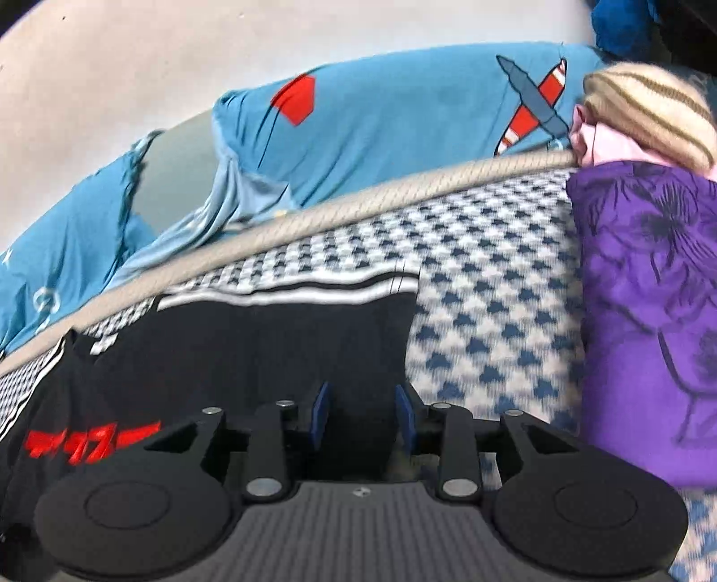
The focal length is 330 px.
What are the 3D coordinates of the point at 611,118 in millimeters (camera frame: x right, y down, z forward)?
(301, -231, 264)

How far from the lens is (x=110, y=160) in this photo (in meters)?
0.354

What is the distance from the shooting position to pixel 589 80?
27.8 cm

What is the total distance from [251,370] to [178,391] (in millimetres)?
66

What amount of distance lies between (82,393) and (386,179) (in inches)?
15.95

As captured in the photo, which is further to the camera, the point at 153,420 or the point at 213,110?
the point at 213,110

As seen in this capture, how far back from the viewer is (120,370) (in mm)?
250

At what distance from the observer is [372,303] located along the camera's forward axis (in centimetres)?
23.1

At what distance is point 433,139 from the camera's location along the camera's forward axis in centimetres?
34.8

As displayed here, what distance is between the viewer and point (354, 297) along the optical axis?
0.242 metres

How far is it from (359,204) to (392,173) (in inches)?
2.36

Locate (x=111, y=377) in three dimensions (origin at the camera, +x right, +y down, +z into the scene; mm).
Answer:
(-235, 63, 246)

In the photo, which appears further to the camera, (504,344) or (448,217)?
(448,217)

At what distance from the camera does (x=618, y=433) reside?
0.097m

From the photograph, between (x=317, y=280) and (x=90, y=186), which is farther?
(x=90, y=186)

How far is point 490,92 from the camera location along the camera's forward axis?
330mm

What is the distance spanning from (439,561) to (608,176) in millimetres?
263

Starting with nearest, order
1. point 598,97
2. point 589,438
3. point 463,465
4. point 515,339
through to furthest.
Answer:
point 463,465
point 589,438
point 515,339
point 598,97

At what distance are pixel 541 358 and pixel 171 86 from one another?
518 mm

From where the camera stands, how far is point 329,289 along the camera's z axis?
258mm

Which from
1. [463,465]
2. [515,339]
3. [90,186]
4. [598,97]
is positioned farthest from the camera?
[90,186]

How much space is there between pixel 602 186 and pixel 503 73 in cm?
25.9

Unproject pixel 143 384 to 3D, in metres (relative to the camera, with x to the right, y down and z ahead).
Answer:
(-0.181, 0.062, 0.232)
